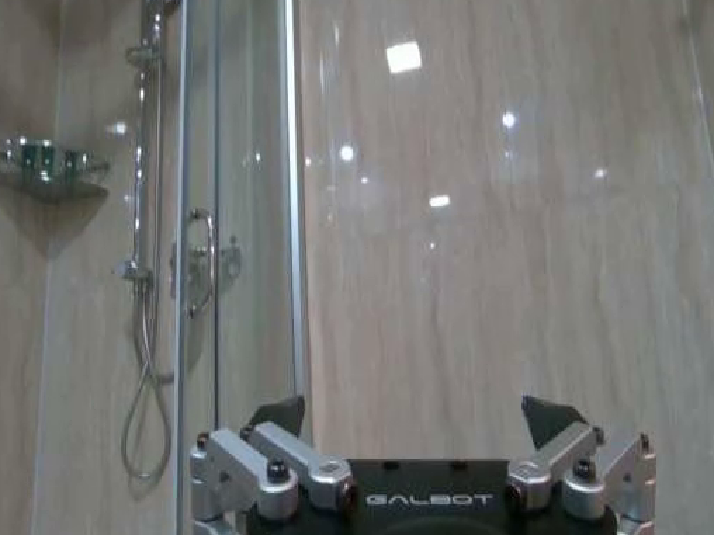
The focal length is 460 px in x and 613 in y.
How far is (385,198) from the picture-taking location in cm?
121.8

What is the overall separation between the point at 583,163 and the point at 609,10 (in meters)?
0.32

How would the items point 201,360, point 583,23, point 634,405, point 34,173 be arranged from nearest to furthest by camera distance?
point 201,360 < point 634,405 < point 583,23 < point 34,173

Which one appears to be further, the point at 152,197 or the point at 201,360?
the point at 152,197

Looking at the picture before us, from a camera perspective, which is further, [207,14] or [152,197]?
[152,197]

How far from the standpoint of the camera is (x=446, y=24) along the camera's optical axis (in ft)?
4.06

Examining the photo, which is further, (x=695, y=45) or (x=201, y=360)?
(x=695, y=45)

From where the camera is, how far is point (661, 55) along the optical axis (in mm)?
1081

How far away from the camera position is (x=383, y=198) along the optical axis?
4.002 feet

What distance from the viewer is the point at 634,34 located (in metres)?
1.10

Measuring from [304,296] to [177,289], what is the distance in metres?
0.44

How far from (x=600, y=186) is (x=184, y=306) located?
954mm

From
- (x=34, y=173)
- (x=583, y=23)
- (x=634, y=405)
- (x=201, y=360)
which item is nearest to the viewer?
(x=201, y=360)

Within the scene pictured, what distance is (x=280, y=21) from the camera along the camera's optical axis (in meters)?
1.32

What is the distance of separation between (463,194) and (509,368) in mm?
348

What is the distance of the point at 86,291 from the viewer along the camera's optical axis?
141.1cm

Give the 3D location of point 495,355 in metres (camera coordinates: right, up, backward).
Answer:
(0.335, -0.160, -1.088)

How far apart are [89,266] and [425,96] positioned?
3.468 feet

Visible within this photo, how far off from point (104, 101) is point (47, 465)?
0.83 metres

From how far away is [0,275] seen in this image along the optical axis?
133.0 cm

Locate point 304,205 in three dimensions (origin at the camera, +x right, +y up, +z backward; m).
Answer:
(-0.144, 0.129, -1.277)

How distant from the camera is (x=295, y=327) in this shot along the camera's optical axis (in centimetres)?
119.9

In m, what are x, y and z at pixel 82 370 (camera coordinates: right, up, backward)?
(-0.786, -0.220, -1.374)
